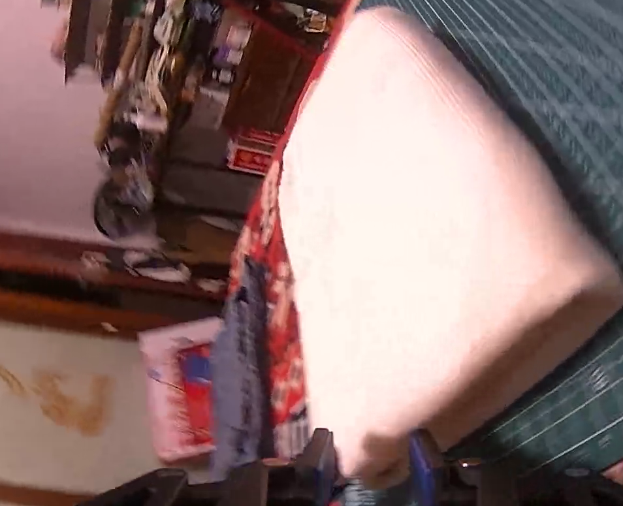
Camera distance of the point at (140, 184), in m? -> 2.266
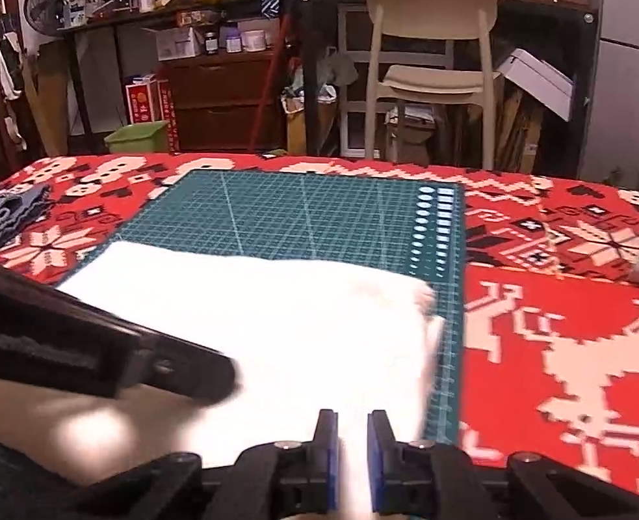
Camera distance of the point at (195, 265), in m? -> 0.261
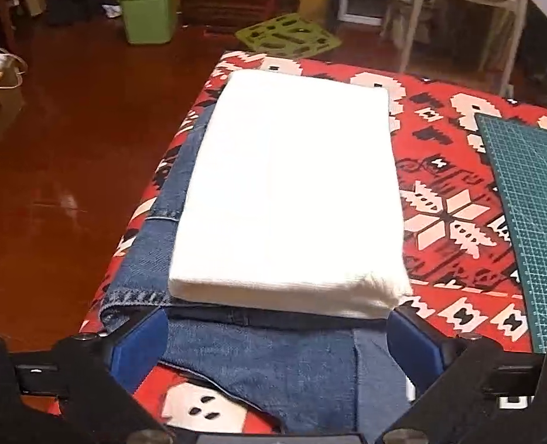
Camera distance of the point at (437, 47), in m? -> 1.619
